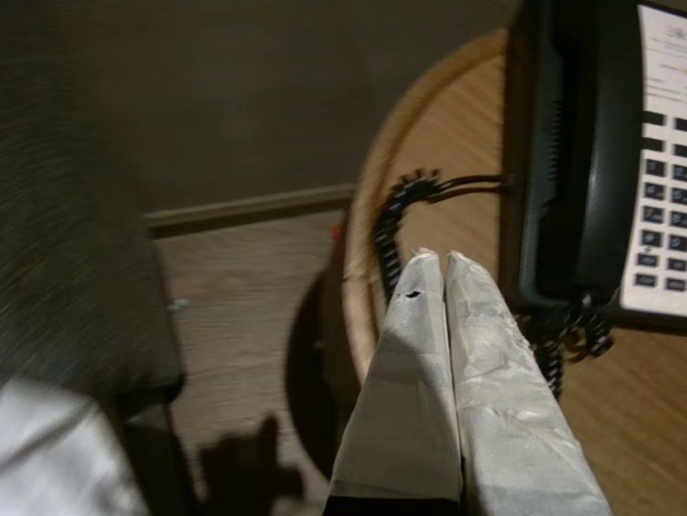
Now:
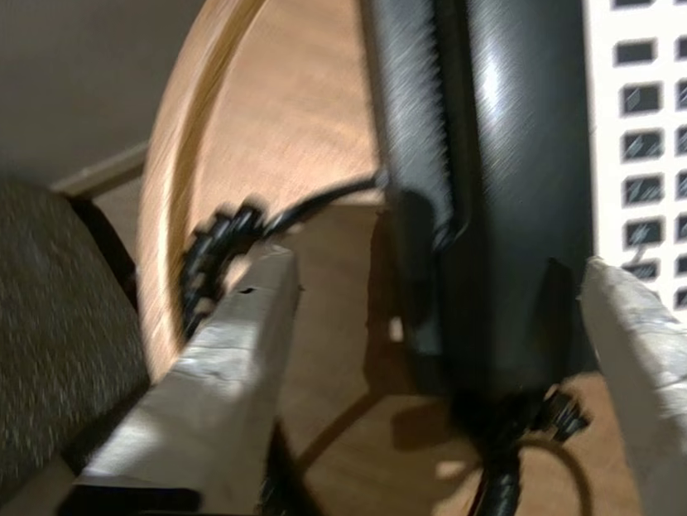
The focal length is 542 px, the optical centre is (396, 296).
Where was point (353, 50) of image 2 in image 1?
[498, 119]
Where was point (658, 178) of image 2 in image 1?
[660, 210]
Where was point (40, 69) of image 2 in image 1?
[222, 119]
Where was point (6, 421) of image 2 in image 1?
[125, 337]
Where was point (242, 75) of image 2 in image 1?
[436, 114]
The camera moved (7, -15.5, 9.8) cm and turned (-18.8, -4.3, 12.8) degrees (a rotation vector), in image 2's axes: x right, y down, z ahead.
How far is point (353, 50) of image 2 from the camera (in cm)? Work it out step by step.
In image 1: (498, 119)
Lens distortion: small
With the camera's turn undone = (498, 119) rotated by (18.8, 4.3, -12.8) degrees = (492, -144)
Disparity in y = -144 - 50 = -194 px
Pixels from centre = -144 - 296 = -440 px
Depth = (focal length * move down - pixels from centre * move ahead) / disparity = (542 * (-15.5) - (-440) * 9.8) / (-194) = (-8401 - (-4312)) / (-194) = -4089 / (-194) = 21.1 cm
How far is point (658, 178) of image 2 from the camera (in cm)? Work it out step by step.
In image 1: (660, 210)
Lens distortion: small
With the camera's turn undone = (660, 210) rotated by (18.8, 4.3, -12.8) degrees = (701, -74)
Disparity in y = -74 - 178 = -252 px
Pixels from centre = -74 - 296 = -370 px
Depth = (focal length * move down - pixels from centre * move ahead) / disparity = (542 * (-15.5) - (-370) * 9.8) / (-252) = (-8401 - (-3626)) / (-252) = -4775 / (-252) = 18.9 cm
